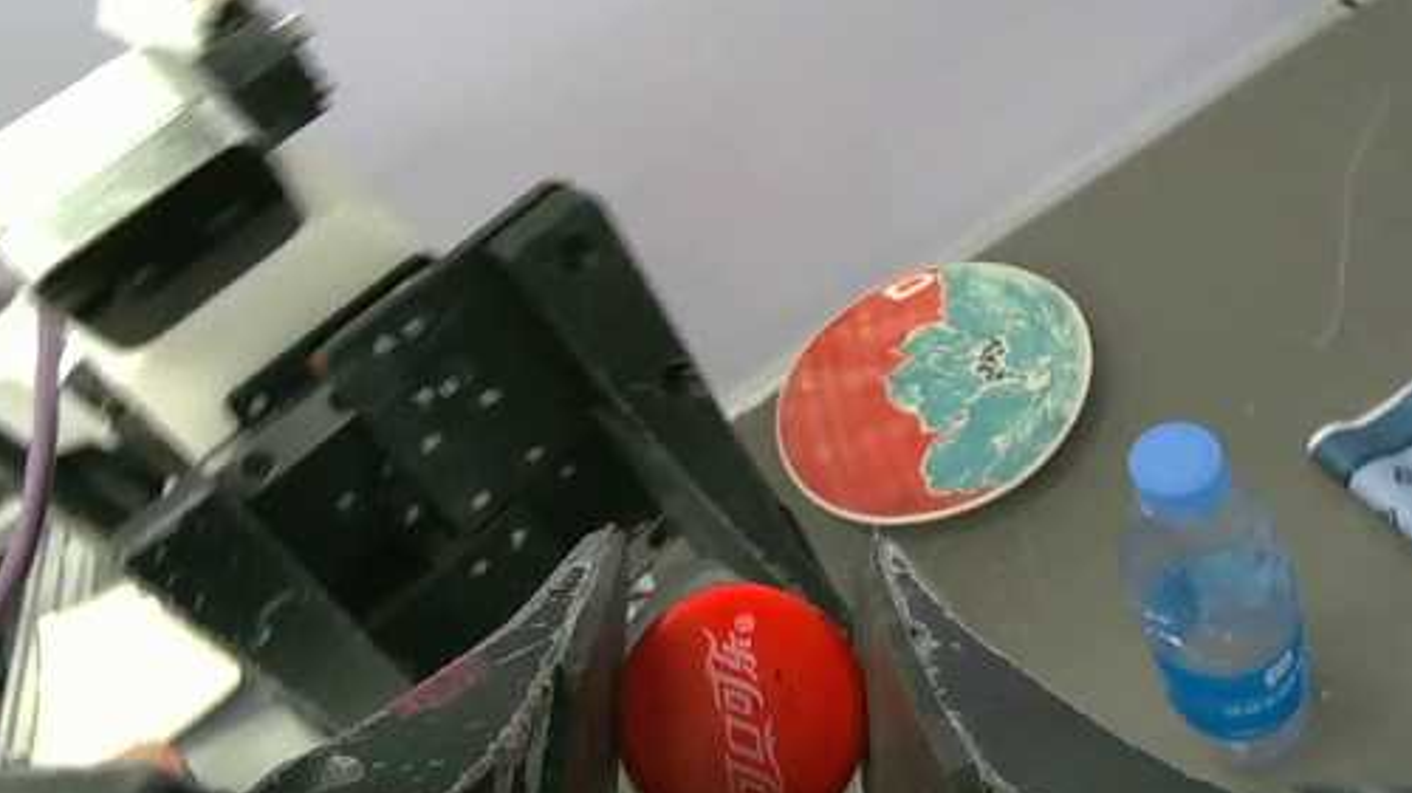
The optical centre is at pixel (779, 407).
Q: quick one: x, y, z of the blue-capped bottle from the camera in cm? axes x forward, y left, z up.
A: (41.6, -16.3, -6.1)
